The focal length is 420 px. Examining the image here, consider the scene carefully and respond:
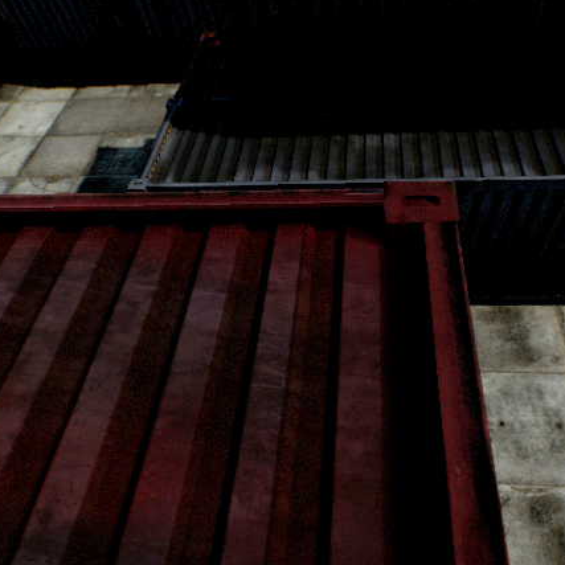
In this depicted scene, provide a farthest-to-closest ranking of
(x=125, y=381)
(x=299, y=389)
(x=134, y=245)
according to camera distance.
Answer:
(x=134, y=245) > (x=125, y=381) > (x=299, y=389)

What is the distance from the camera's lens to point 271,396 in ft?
4.54

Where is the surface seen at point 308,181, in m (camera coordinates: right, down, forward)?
(0.44, -1.50, 6.69)

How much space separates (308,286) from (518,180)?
18.8 ft

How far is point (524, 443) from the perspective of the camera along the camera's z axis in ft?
21.2

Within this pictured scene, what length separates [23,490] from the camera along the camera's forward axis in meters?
1.33

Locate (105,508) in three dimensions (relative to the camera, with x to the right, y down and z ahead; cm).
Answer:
(-53, 68, 126)

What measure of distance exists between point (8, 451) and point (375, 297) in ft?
4.42

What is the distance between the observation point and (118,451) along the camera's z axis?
1366 mm

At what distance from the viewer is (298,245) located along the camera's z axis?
71.2 inches

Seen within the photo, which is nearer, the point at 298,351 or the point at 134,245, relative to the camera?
the point at 298,351

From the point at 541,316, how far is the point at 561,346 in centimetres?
70

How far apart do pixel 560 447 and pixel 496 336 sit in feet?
7.42

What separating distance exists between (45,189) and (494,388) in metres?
12.6

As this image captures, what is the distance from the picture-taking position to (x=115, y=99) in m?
15.6

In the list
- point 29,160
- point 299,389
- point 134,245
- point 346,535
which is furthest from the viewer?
point 29,160

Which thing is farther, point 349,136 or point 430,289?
point 349,136

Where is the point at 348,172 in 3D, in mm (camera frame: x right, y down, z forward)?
(1084, -1701, 6882)

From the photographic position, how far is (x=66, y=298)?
5.92 ft

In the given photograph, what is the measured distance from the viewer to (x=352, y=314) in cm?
155

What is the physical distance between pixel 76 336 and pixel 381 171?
19.6 ft

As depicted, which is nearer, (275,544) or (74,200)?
(275,544)

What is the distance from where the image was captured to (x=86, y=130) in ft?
47.8
